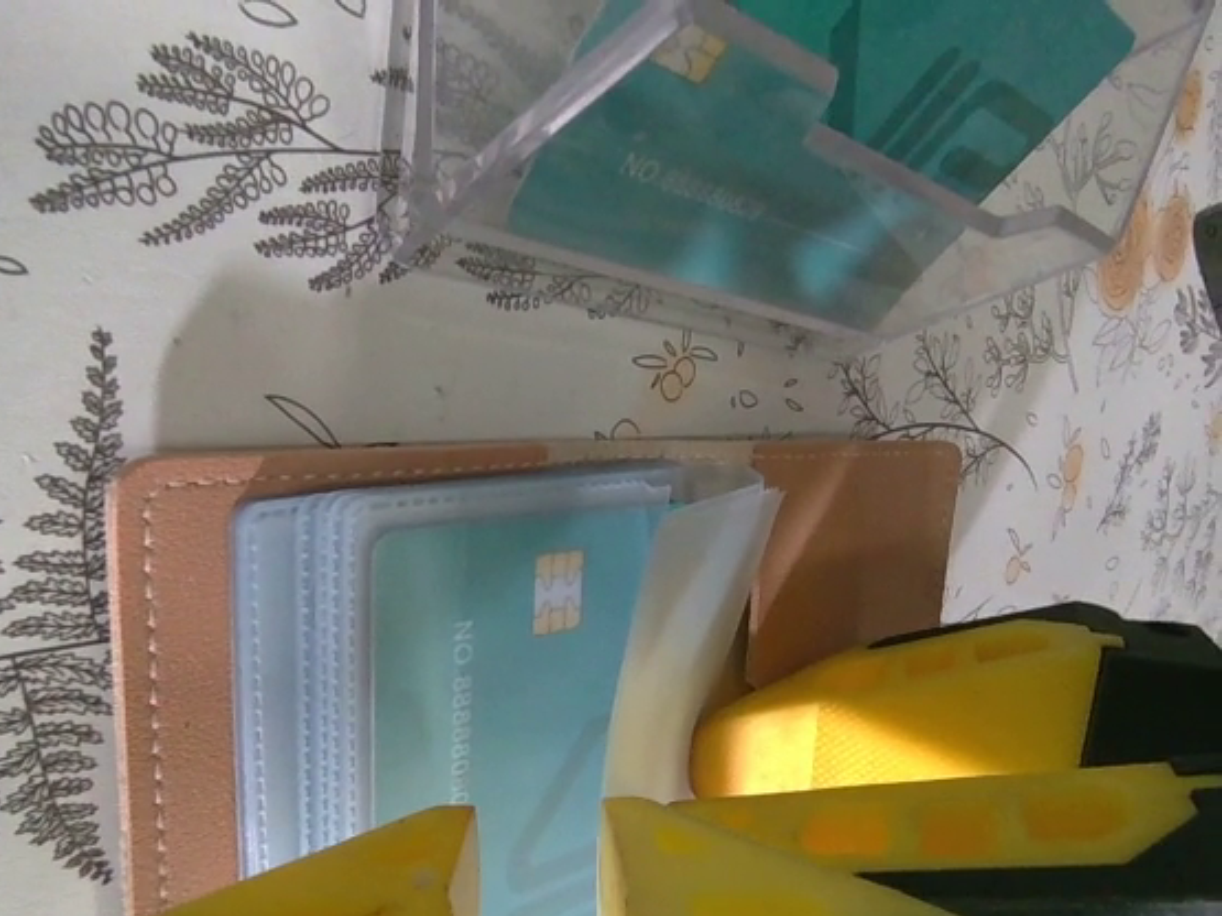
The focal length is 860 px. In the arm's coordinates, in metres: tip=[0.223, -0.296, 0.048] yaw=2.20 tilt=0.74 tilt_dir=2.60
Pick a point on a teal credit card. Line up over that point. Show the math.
Teal credit card: at (496, 661)
Going straight down, the gripper lands at: (439, 780)
Offset right in the picture ≈ 0.009 m
Offset up in the picture ≈ 0.014 m
Picture right, in the arm's axes = (cos(yaw), sin(yaw)) = (cos(2.20), sin(2.20)) = (-0.589, 0.808)
Picture up, in the arm's axes = (-sin(yaw), cos(yaw)) = (-0.808, -0.589)
Move = offset right * picture right + offset up * picture up = 0.009 * (-0.589, 0.808) + 0.014 * (-0.808, -0.589) = (-0.017, -0.001) m
Target = tip + move = (0.223, -0.296) + (-0.017, -0.001) = (0.206, -0.297) m
Distance to move = sqrt((-0.017)^2 + (-0.001)^2) = 0.017 m
Lined up before moving (within 0.02 m)? 0.017 < 0.02, so yes
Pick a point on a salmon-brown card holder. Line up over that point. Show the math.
Salmon-brown card holder: at (177, 661)
Going straight down, the gripper lands at: (439, 780)
Offset right in the picture ≈ -0.028 m
Offset up in the picture ≈ 0.021 m
Picture right, in the arm's axes = (cos(yaw), sin(yaw)) = (cos(2.20), sin(2.20)) = (-0.589, 0.808)
Picture up, in the arm's axes = (-sin(yaw), cos(yaw)) = (-0.808, -0.589)
Move = offset right * picture right + offset up * picture up = -0.028 * (-0.589, 0.808) + 0.021 * (-0.808, -0.589) = (0.000, -0.035) m
Target = tip + move = (0.223, -0.296) + (0.000, -0.035) = (0.223, -0.331) m
Distance to move = sqrt(0.000^2 + (-0.035)^2) = 0.035 m
Lined up before moving (within 0.02 m)? 0.035 >= 0.02, so no
